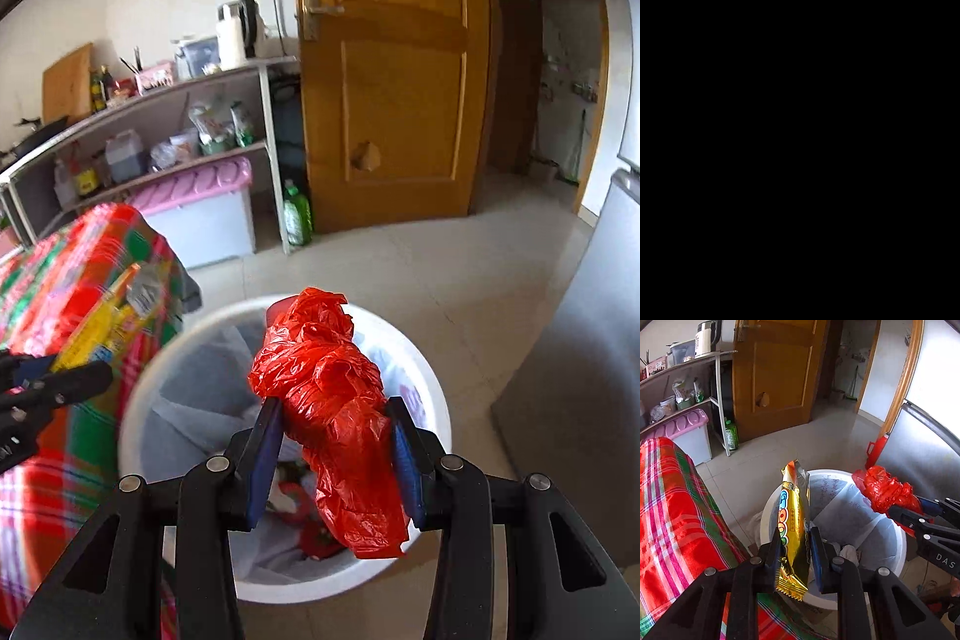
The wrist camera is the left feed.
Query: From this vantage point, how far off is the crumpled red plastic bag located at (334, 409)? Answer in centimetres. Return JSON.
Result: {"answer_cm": 10.4}
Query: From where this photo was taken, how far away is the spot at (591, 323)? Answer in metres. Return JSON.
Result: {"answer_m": 0.308}
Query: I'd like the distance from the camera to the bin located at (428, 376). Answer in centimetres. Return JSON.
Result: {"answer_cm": 20.6}
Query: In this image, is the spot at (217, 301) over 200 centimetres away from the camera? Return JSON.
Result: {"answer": false}
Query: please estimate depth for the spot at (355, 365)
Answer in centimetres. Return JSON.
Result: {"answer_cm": 11.6}
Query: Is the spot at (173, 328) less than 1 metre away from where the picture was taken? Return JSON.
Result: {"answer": true}
